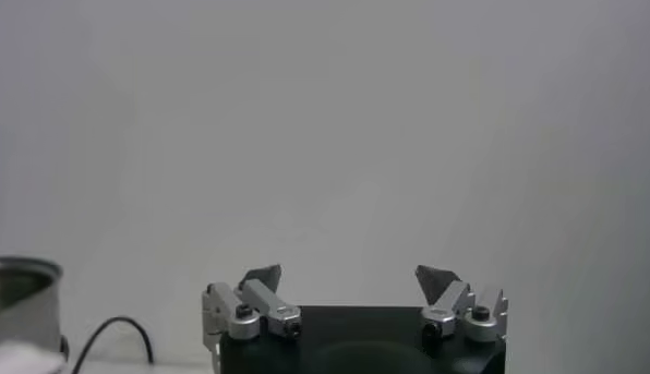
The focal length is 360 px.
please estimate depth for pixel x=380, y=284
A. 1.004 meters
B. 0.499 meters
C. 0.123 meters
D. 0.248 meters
B
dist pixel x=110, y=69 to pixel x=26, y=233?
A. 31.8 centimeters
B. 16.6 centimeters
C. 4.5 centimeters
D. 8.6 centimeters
A
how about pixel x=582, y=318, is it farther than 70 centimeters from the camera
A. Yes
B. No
B
